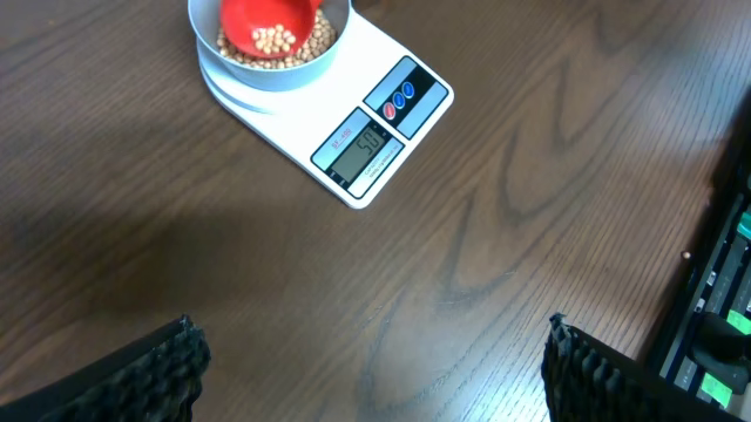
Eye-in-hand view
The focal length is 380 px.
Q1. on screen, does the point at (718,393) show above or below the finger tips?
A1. below

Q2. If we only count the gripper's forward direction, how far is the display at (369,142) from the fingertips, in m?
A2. approx. 0.258 m

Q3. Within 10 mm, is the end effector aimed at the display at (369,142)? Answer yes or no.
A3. no

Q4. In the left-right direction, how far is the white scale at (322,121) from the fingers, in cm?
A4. left 4.8 cm

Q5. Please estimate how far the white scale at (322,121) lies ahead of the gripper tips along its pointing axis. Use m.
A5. approx. 0.260 m

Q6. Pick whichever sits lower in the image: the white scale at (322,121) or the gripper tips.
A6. the gripper tips

